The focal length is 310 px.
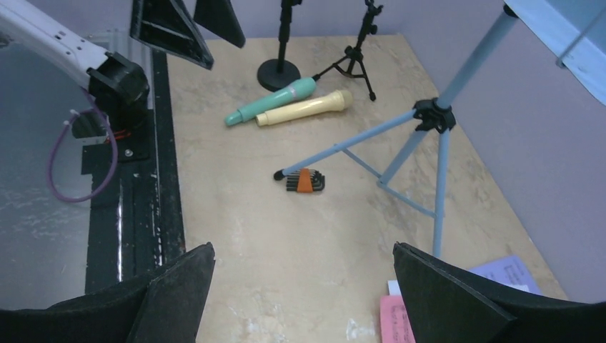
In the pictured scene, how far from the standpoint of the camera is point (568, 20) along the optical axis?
0.220 m

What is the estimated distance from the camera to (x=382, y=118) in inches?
30.78

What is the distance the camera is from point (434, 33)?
2.821 feet

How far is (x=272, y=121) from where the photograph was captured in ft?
2.266

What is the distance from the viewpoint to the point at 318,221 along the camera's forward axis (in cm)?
60.8

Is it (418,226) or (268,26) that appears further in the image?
(268,26)

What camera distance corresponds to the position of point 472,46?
74.8 cm

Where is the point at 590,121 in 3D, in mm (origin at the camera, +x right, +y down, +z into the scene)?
(499, -95, 542)

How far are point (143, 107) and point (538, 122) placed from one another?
2.656 feet

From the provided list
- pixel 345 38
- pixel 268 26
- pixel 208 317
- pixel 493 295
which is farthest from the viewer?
pixel 345 38

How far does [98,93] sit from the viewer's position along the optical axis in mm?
525

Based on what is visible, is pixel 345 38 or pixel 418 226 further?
pixel 345 38

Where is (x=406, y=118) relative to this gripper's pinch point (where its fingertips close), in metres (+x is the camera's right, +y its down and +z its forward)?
(0.150, -0.120, 0.317)

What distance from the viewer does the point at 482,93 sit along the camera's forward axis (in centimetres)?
74.3

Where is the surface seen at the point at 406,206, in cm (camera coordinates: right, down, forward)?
(21.0, 6.7, 66.0)

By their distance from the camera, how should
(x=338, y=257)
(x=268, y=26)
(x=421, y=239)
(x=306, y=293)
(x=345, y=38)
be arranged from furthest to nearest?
1. (x=345, y=38)
2. (x=268, y=26)
3. (x=421, y=239)
4. (x=338, y=257)
5. (x=306, y=293)

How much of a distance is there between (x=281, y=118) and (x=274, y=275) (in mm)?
340

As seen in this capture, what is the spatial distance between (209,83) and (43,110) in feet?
1.095

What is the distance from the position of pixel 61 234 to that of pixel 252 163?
1.136 feet

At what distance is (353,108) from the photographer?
0.780 meters

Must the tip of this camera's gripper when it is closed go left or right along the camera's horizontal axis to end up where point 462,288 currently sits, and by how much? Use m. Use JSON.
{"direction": "right", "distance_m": 0.044}

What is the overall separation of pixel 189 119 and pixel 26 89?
329 mm

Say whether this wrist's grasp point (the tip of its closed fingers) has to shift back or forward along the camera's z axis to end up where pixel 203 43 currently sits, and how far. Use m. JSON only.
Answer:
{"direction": "forward", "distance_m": 0.188}

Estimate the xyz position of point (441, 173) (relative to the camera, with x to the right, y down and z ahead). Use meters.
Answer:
(0.203, -0.003, 0.474)

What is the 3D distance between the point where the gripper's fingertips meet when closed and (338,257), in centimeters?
45.1

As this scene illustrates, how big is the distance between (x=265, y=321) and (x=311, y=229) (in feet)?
0.595

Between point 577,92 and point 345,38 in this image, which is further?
point 345,38
